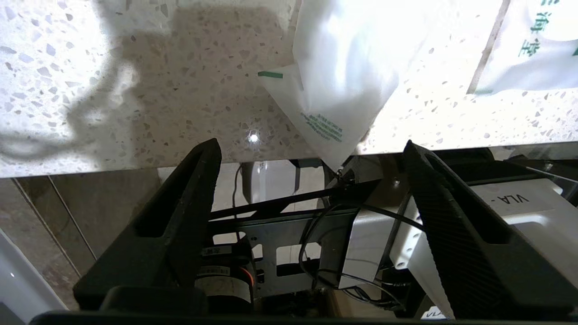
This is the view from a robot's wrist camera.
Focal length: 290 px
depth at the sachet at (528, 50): 14.7 centimetres.
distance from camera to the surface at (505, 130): 18.5 centimetres.
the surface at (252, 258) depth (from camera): 32.8 centimetres.
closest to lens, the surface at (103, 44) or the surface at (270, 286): The surface at (103, 44).
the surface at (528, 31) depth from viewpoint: 14.2 centimetres.
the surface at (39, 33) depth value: 11.4 centimetres.
